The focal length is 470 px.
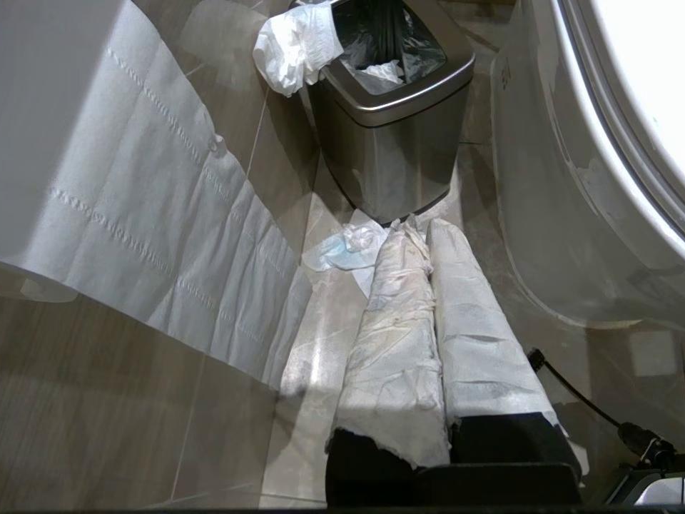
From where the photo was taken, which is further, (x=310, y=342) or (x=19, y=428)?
(x=310, y=342)

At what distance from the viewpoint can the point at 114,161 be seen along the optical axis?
0.166 meters

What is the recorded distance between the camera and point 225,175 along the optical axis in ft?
0.812

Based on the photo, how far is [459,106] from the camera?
60.5 cm

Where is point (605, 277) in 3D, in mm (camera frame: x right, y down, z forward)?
(290, 22, 490)

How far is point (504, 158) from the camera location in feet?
2.518

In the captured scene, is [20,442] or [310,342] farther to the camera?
[310,342]

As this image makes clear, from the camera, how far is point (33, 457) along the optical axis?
26.6 centimetres

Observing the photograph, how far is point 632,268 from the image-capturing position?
1.292 ft

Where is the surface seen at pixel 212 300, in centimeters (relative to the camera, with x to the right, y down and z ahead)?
(-6.9, 2.3, 25.5)

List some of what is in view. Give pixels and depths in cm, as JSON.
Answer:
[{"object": "toilet paper roll", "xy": [64, 179], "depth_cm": 14.8}, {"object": "square steel waste bin", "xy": [385, 158], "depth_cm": 63.5}]

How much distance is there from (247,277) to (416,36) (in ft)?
1.528

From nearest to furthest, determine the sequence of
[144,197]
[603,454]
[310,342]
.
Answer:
1. [144,197]
2. [603,454]
3. [310,342]

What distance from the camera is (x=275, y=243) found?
33.4 cm

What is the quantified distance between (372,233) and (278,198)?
20.2cm

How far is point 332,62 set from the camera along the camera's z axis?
56.4cm

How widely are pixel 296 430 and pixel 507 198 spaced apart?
1.623ft
